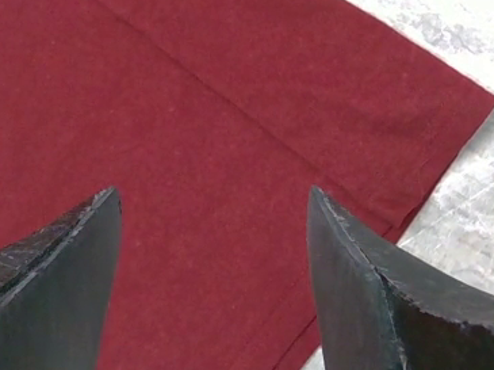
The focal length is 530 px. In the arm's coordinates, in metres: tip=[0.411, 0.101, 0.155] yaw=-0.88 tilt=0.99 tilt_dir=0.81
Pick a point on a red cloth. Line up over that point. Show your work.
Red cloth: at (25, 34)
Spot straight below the gripper: (271, 198)
Gap right in the image ~ -0.148 m
Gap up in the image ~ 0.097 m
Image right, in the arm's axes = (cos(yaw), sin(yaw)) = (cos(-0.88), sin(-0.88)) = (0.637, -0.771)
Image up, in the arm's axes = (-sin(yaw), cos(yaw)) = (0.771, 0.637)
Move = gap right * image right + gap up * image up = -0.148 * (0.637, -0.771) + 0.097 * (0.771, 0.637) = (-0.019, 0.176) m
Target = tip + move = (0.411, 0.101) + (-0.019, 0.176) = (0.392, 0.277) m
Length of the move = sqrt((-0.019)**2 + 0.176**2) = 0.177 m
Lined up to begin with (within 0.02 m)? 0.177 >= 0.02, so no
